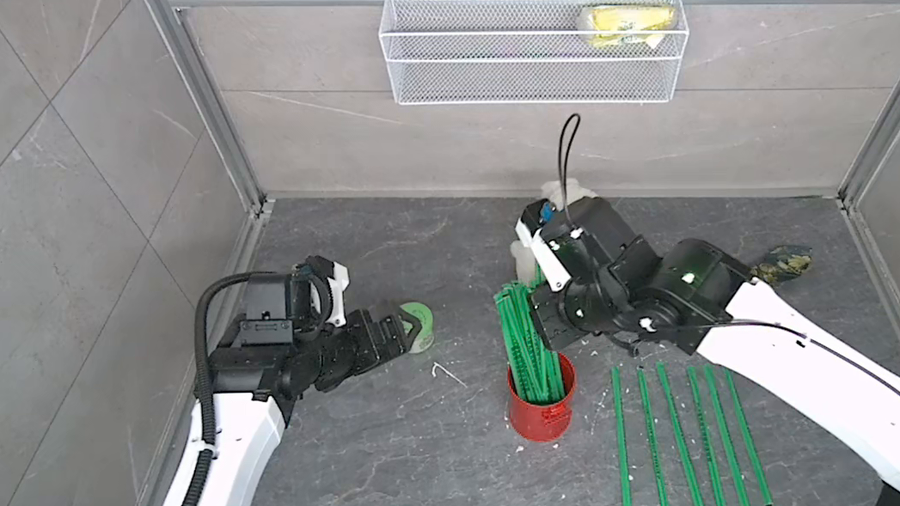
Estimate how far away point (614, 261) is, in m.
0.53
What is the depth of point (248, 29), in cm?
100.7
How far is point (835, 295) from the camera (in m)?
1.08
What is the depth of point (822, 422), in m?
0.48
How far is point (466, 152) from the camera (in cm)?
120.1
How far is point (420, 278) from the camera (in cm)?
111.1
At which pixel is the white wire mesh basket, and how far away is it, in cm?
(618, 45), 90.8 cm
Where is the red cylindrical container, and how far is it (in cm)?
(540, 423), 85.3 cm
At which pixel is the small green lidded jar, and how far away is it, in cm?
(419, 311), 100.3 cm
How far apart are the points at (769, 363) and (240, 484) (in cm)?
41.3
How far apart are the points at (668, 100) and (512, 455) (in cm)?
58.3
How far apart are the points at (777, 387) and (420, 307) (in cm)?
62.9
